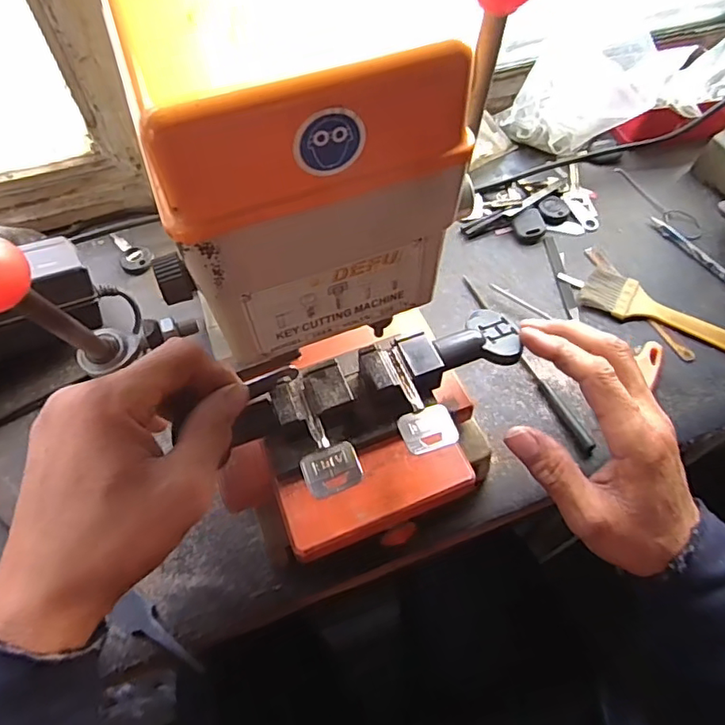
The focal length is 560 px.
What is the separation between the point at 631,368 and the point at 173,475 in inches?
9.78

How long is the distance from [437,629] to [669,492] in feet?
1.281

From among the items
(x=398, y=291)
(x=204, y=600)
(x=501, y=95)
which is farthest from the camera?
(x=501, y=95)

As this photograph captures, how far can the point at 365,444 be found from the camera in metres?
0.318

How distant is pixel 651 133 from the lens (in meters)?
0.532

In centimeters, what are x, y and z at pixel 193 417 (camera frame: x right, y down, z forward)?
(-8.0, 2.5, 26.8)

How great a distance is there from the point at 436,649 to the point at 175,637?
1.173ft

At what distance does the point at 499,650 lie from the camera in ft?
1.872

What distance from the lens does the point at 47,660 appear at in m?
0.220

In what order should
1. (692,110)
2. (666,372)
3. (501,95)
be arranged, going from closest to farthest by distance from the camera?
(666,372)
(692,110)
(501,95)

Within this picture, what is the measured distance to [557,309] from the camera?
1.514 ft

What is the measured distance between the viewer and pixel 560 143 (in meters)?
0.534

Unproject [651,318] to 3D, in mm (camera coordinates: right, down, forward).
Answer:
(234, -36, 446)

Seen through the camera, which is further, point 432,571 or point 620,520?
point 432,571

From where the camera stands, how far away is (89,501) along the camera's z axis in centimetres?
23.0

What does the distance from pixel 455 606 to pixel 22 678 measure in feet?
1.525

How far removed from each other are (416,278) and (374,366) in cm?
7.2

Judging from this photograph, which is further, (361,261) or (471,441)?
(471,441)

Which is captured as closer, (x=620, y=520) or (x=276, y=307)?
(x=276, y=307)

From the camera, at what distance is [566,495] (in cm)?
30.2

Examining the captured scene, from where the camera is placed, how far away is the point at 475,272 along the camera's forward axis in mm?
485

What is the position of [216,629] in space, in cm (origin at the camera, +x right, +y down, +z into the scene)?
(-8.7, 15.9, 34.9)

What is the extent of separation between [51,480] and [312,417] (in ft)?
0.396
